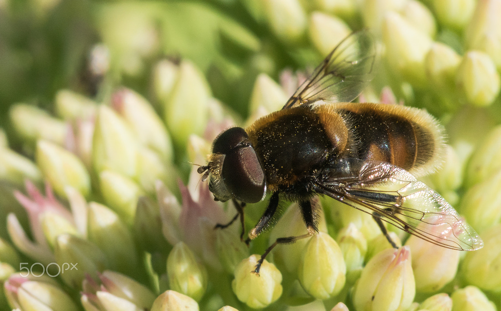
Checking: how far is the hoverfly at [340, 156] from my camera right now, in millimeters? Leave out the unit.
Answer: 38
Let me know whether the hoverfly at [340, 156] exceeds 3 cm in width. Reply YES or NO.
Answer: NO
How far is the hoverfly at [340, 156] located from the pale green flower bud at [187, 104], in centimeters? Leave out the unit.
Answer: 1.5
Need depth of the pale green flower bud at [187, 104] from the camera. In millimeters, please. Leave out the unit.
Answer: 49
